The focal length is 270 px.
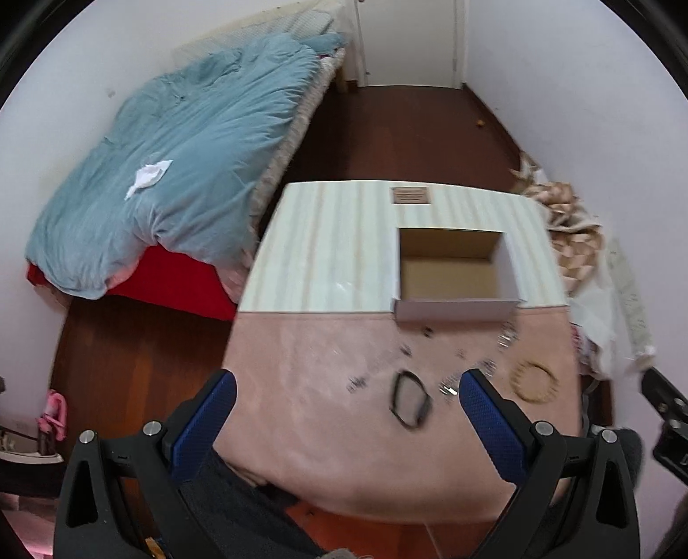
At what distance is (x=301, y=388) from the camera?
1.169 feet

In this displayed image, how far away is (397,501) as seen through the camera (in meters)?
0.259

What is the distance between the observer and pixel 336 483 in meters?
0.280

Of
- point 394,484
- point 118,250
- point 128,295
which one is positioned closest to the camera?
point 394,484

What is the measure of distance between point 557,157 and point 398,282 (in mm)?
1158

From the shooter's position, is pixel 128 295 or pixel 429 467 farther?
pixel 128 295

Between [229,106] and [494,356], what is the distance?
92.1cm

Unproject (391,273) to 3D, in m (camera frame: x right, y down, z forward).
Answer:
(0.077, -0.009, 0.435)

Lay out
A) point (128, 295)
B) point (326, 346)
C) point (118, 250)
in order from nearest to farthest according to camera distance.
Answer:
1. point (326, 346)
2. point (118, 250)
3. point (128, 295)

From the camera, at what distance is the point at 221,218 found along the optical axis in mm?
468

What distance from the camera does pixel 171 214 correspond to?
0.424m

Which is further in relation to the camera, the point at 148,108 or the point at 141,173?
the point at 148,108

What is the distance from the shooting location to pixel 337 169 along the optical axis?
1.325 metres

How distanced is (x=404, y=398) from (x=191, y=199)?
0.488m

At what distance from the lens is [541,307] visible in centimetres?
36.3

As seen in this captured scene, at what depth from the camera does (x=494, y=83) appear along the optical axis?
4.169ft

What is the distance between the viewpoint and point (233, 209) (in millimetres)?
483

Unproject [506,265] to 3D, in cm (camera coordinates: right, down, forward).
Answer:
(24.6, -2.4, 35.9)

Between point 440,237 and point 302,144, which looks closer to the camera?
point 440,237

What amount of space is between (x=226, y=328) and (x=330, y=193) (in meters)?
0.660

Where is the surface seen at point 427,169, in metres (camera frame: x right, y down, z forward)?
(0.423, -0.561, 1.253)

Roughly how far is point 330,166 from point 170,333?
1120 millimetres

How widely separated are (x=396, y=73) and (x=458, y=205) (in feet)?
7.057
